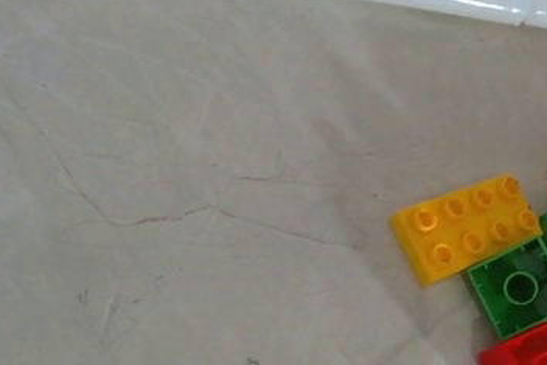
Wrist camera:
(1) Grasp planning: width of the yellow two-by-four brick near 454,232, in meters?
Solution: From the image, the width of the yellow two-by-four brick near 454,232 is estimated at 0.030 metres.
(2) Camera-to-yellow two-by-four brick near 454,232 range, in meters?
Solution: From where the picture was taken, the yellow two-by-four brick near 454,232 is about 0.248 metres away.
